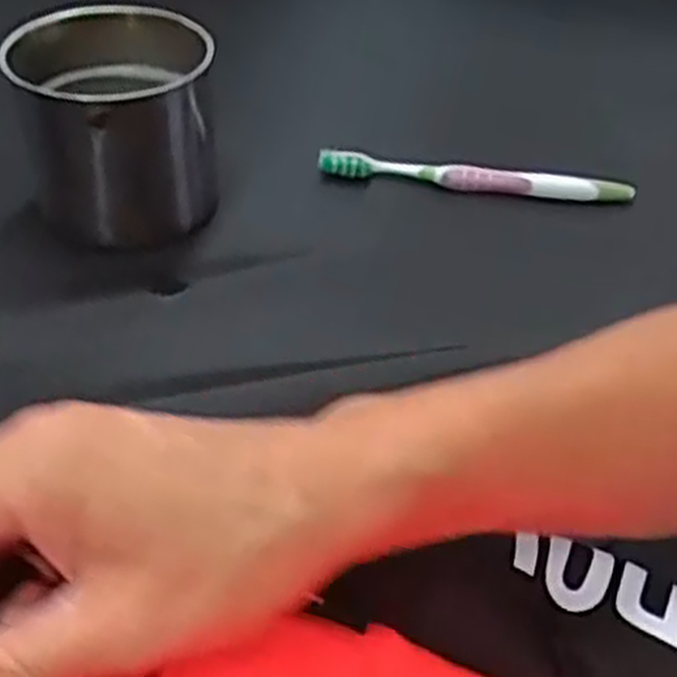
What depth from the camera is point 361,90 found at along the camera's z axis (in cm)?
119.4

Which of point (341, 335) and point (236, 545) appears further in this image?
point (341, 335)

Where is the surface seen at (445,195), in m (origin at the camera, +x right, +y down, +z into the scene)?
(0.065, -0.088, 0.584)

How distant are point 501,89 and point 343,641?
0.918 meters

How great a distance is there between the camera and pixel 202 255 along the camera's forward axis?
54.0cm

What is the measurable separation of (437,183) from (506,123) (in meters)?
0.649

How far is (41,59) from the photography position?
0.522 m

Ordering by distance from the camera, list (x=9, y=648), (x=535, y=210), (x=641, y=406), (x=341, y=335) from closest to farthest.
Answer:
(x=9, y=648) < (x=641, y=406) < (x=341, y=335) < (x=535, y=210)

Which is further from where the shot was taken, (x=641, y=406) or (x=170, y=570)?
(x=641, y=406)

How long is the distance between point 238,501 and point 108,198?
11.75 inches

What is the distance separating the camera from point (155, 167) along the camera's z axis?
1.672 ft

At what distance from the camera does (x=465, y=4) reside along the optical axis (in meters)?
0.978

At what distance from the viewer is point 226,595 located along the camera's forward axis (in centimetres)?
24.0

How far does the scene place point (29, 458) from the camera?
0.763ft

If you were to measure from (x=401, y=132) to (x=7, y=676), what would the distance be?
3.480 ft

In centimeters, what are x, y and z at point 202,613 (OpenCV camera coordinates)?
(-3.3, 6.7, 23.9)

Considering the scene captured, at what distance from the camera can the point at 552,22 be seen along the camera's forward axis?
0.976m

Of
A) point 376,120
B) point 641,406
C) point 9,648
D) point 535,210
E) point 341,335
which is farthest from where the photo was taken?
point 376,120

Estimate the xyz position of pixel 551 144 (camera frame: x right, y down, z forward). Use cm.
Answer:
(26.6, -24.4, 118.7)

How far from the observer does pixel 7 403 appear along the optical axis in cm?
43.8

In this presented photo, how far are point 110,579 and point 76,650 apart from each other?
0.017 metres

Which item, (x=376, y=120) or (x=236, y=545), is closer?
(x=236, y=545)

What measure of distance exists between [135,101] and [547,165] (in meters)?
0.845
